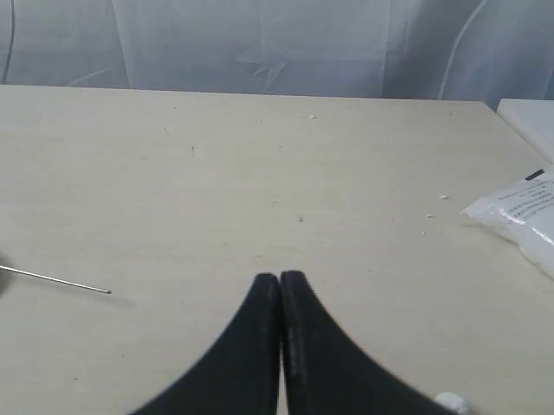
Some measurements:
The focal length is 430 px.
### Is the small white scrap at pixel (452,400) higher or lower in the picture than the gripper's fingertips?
The small white scrap at pixel (452,400) is lower in the picture.

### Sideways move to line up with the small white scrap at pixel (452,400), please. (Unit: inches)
The left-right offset of the small white scrap at pixel (452,400) with respect to the end effector is 4.3 inches to the right.

